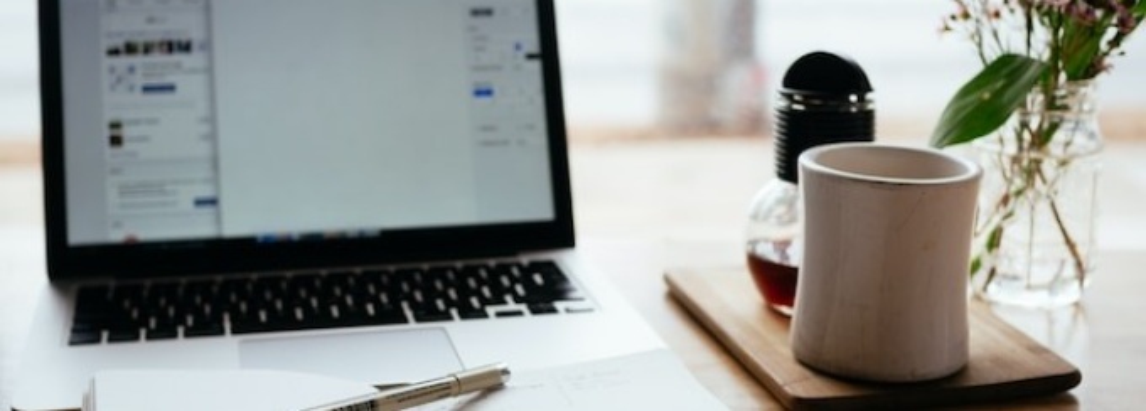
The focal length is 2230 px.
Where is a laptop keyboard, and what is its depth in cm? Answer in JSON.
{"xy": [322, 302], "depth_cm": 117.6}
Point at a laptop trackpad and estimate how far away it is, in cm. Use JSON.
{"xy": [358, 356], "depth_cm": 110.0}
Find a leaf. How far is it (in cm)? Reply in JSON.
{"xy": [986, 100], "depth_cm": 114.0}
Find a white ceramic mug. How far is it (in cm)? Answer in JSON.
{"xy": [883, 261], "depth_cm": 103.4}
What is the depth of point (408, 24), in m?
1.246
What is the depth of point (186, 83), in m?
1.221
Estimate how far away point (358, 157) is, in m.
1.240
